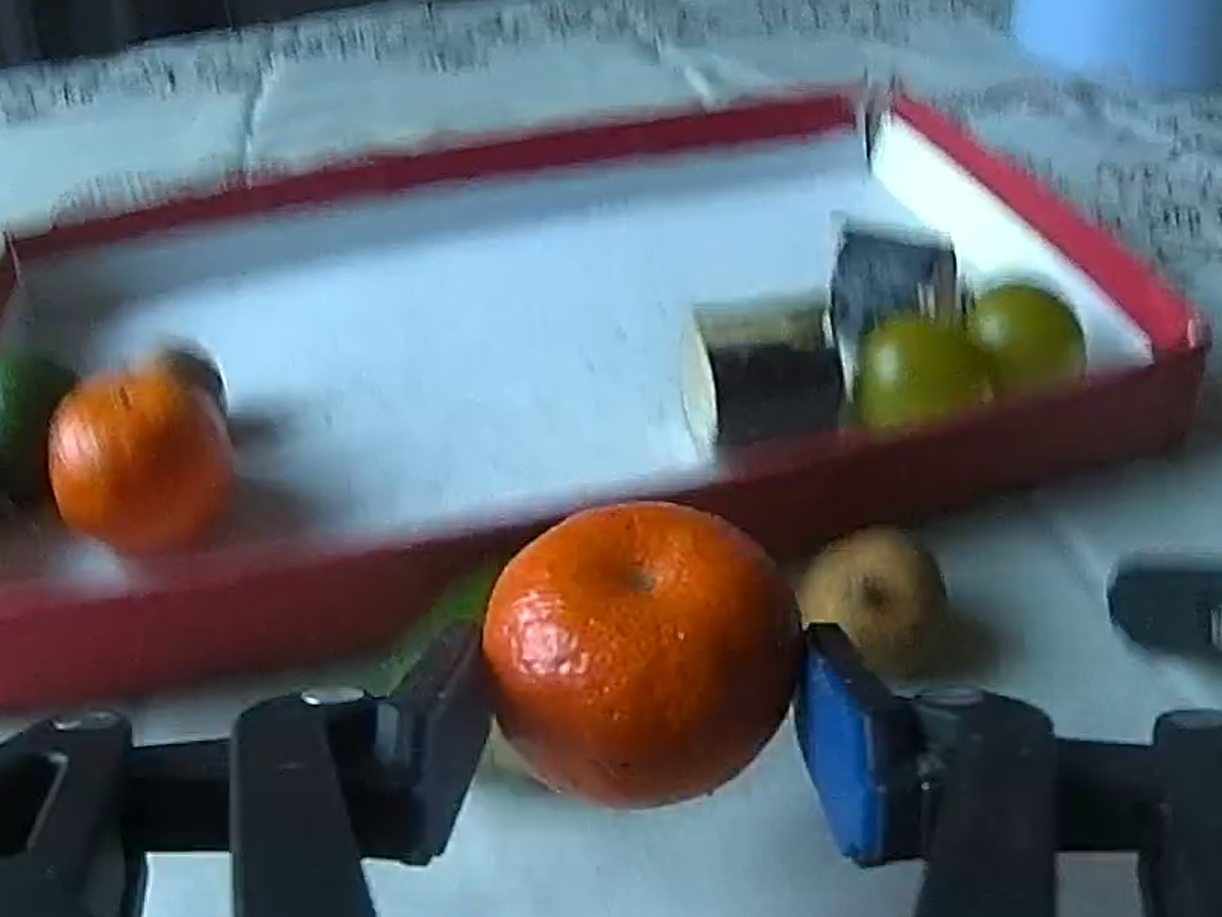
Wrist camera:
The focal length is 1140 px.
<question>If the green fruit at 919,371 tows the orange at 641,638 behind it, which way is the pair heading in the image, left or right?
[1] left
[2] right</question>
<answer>2</answer>
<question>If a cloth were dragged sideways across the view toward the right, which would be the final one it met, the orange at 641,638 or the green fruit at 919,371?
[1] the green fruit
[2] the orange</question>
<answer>1</answer>
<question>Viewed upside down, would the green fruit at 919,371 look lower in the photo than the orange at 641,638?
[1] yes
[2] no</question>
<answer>1</answer>
